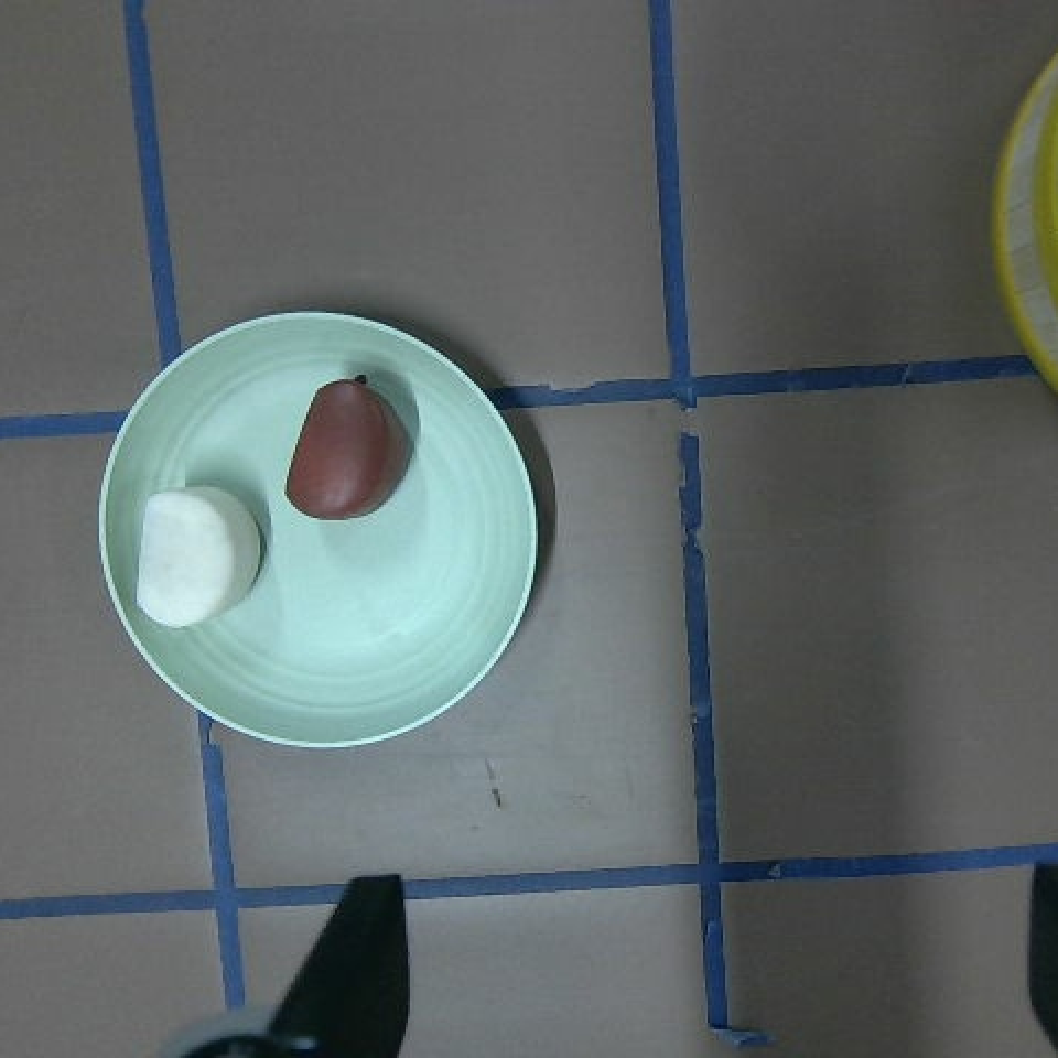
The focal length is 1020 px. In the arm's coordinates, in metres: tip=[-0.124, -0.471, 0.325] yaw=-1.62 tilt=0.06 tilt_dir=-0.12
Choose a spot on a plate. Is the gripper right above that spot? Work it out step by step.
Plate: at (362, 629)
Where the gripper would land: (660, 616)
Error right in the picture ≈ -0.143 m
Error up in the picture ≈ -0.003 m
Picture right, in the arm's axes = (cos(yaw), sin(yaw)) = (cos(-1.62), sin(-1.62)) = (-0.049, -0.999)
Picture up, in the arm's axes = (-sin(yaw), cos(yaw)) = (0.999, -0.049)
Move = error right * picture right + error up * picture up = -0.143 * (-0.049, -0.999) + (-0.003) * (0.999, -0.049) = (0.004, 0.143) m
Target = tip + move = (-0.124, -0.471) + (0.004, 0.143) = (-0.120, -0.328) m
Distance to move = sqrt(0.004^2 + 0.143^2) = 0.143 m
Lined up (within 0.02 m)? 0.143 >= 0.02, so no
